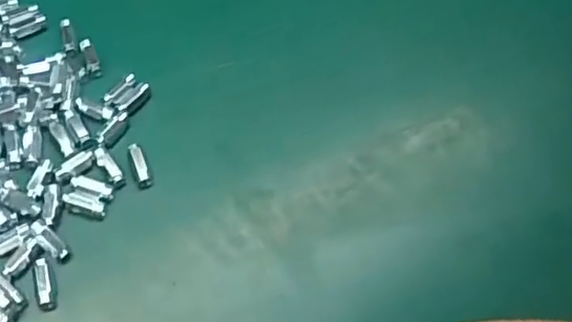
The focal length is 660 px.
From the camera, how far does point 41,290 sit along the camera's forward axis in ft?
1.21

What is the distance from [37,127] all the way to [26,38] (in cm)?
7.9

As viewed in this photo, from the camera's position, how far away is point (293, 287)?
40.2 cm

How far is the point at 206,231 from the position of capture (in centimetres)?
41.9

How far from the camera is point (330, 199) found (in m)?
0.43

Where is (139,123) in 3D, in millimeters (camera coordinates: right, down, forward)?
(-100, -26, 445)

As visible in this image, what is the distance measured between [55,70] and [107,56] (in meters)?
0.05

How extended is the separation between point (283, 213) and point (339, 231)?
36 millimetres

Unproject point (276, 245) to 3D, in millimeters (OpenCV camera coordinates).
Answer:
(-7, 52, 411)

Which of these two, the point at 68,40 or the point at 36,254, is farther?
the point at 68,40

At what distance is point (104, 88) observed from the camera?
44.3cm

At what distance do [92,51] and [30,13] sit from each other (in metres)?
0.06

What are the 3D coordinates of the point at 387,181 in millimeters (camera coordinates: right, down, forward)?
(63, 13, 451)

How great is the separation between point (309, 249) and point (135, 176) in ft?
0.39

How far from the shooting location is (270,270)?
0.40 metres

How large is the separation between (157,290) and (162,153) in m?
0.09

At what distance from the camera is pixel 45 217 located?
39.0cm

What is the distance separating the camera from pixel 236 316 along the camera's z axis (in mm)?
390

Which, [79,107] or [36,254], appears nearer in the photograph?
[36,254]

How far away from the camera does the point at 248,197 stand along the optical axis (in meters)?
0.43
